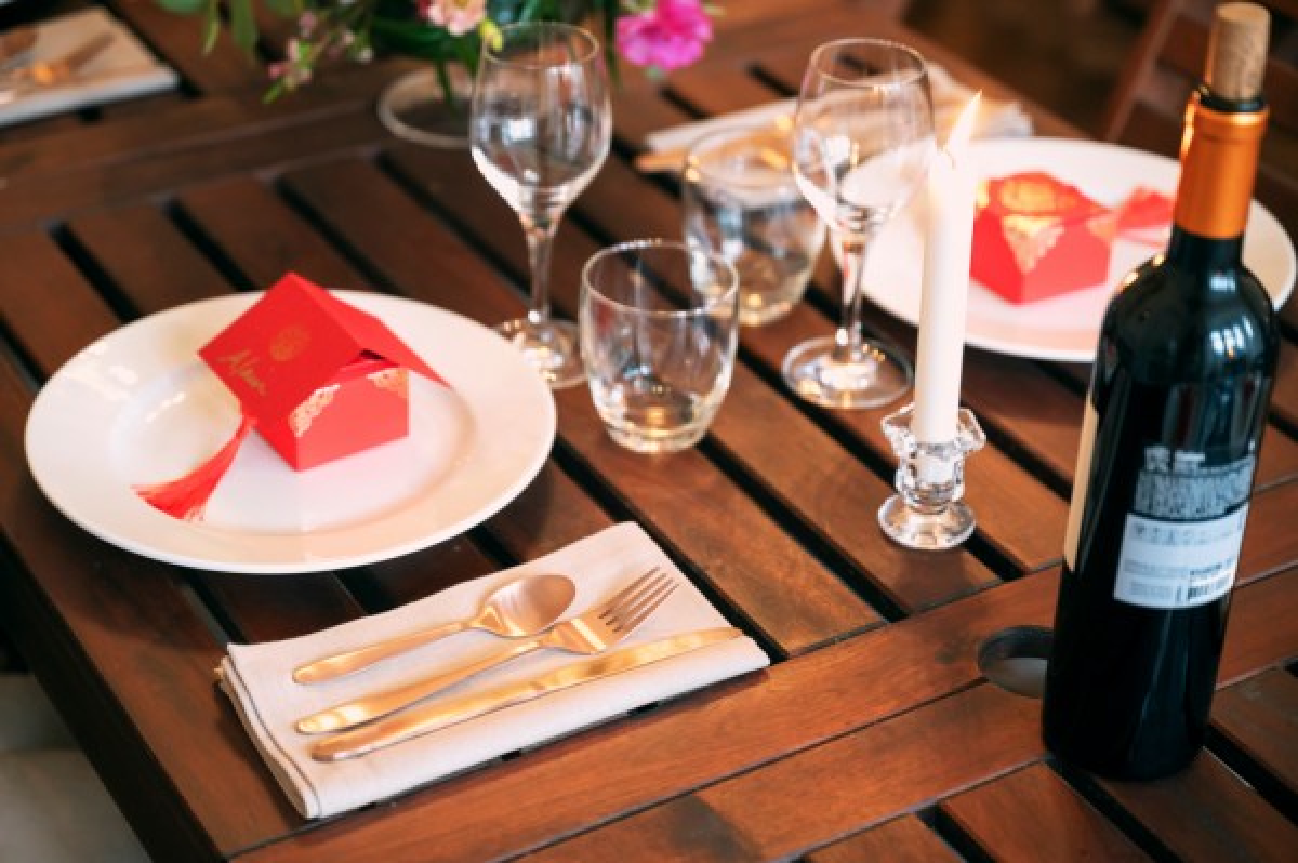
> From the camera's point of view, which is nearer: the gold knife near (507, 697) or the wine glass near (857, 200)?
the gold knife
> what's the real distance the napkin on table near (485, 732) to the wine glass near (857, 200)
Answer in meters.
0.38 metres
> Give an estimate of the overall length of the wine glass near (857, 200). Answer in meters.
0.19 metres
> Along whichever side is longest, how long is the white dinner plate near (260, 494)? Answer in meters.
0.26 metres
